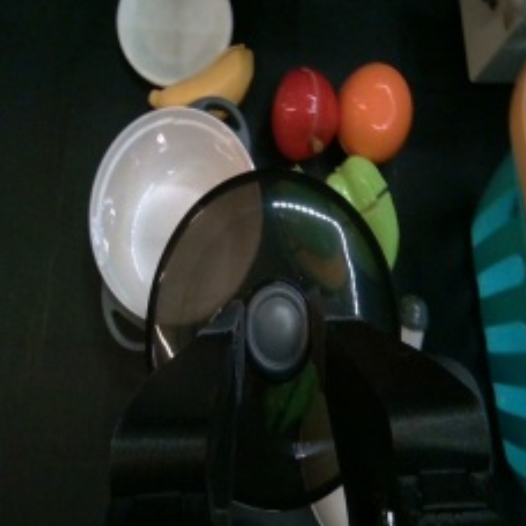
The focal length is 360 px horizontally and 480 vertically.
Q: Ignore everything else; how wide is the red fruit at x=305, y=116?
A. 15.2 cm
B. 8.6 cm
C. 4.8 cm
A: C
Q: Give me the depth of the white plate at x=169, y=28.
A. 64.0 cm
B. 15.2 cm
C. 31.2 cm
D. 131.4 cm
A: C
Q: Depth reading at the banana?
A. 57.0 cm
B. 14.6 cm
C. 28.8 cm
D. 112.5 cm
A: C
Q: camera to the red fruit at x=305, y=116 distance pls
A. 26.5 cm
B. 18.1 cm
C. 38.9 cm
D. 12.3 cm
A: A
